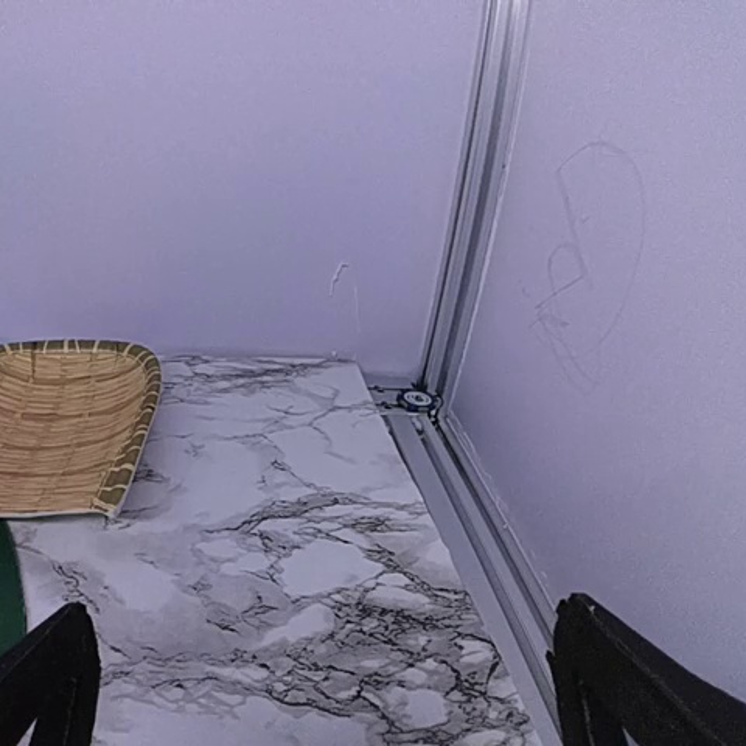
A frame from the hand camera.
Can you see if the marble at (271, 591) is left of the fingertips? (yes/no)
yes

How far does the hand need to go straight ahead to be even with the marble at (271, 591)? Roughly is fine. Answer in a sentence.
The forward offset of the marble at (271, 591) from the gripper's fingertips along the gripper's axis is 12 centimetres.

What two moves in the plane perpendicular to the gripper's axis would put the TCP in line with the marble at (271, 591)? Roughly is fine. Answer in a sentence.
The in-plane displacement from the gripper axis to the marble at (271, 591) amounts to 3 centimetres left and 13 centimetres down.

